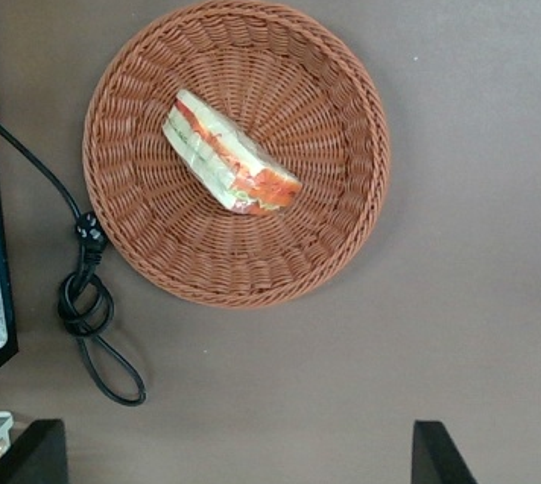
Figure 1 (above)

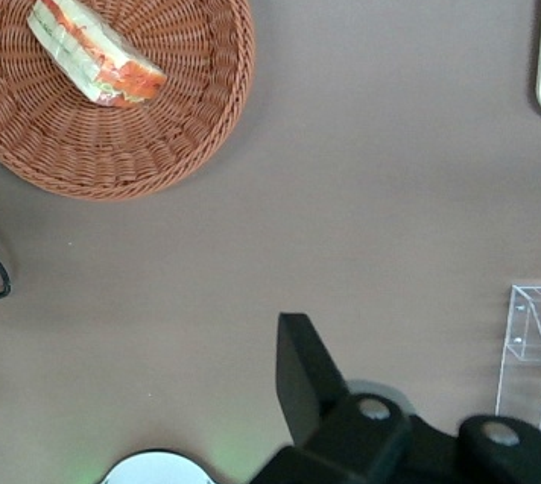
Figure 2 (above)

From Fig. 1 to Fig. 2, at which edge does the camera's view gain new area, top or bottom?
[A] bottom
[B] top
[A]
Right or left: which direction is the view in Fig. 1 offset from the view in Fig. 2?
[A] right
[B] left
[B]
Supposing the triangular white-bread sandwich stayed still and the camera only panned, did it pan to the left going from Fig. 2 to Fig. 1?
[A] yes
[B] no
[A]
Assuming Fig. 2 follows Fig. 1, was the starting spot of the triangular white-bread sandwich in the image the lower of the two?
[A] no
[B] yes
[B]
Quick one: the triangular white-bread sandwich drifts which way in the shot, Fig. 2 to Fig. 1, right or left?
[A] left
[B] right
[B]
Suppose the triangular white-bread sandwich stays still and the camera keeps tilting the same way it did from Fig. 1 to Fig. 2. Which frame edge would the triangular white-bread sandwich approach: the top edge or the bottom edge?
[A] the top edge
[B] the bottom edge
[A]
